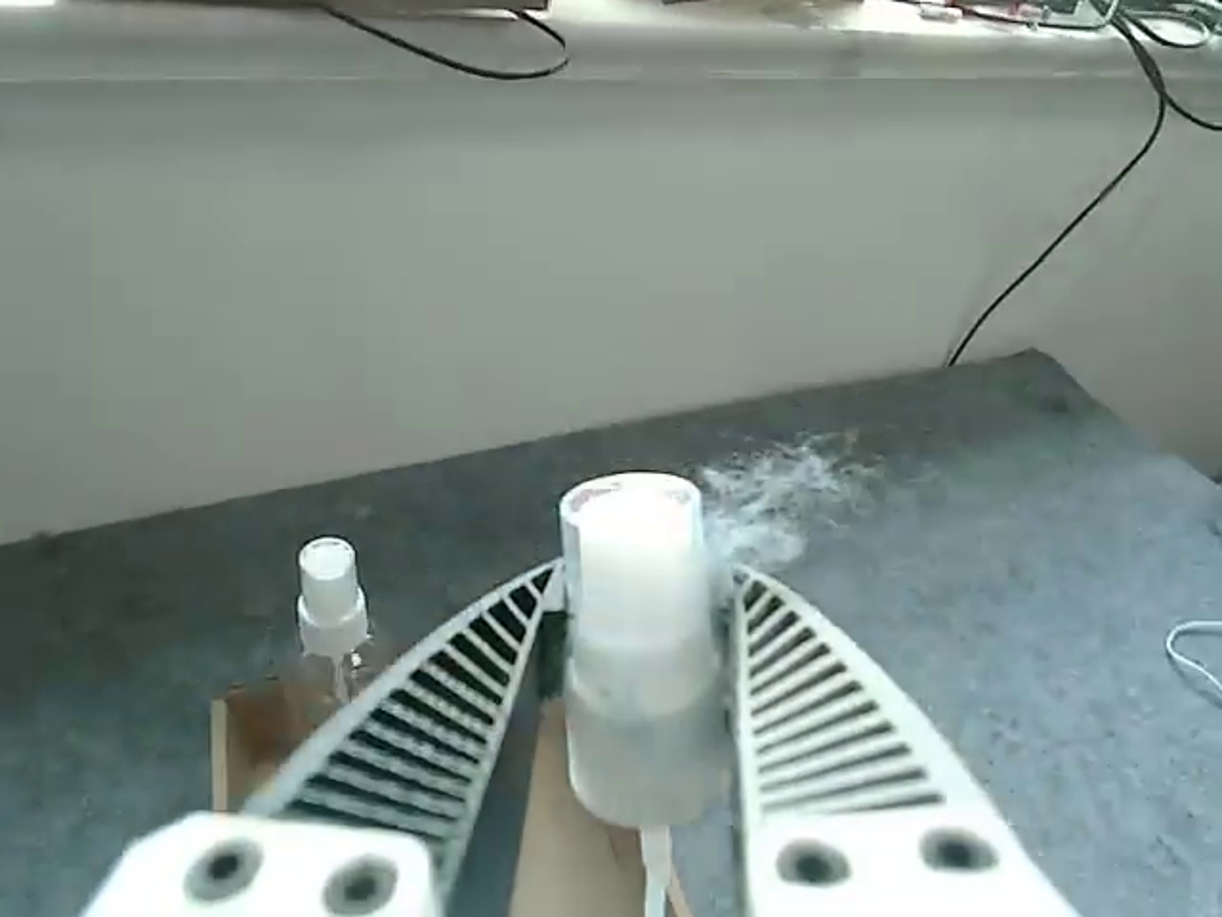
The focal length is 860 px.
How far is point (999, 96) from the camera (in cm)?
57.9
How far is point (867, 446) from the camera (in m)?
0.629
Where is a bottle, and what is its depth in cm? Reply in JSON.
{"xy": [340, 660], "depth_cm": 30.8}
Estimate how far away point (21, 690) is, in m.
0.396
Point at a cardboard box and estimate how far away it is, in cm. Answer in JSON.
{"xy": [579, 864], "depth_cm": 35.8}
